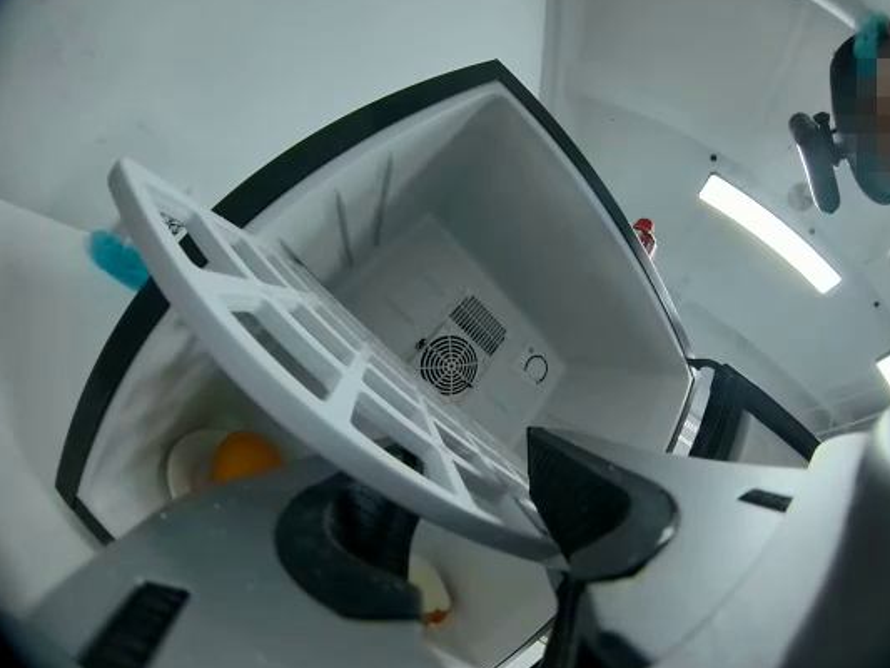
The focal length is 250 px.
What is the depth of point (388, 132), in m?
0.12
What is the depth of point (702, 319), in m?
2.12
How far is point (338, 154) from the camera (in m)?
0.11
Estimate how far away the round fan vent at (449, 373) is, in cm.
34.1
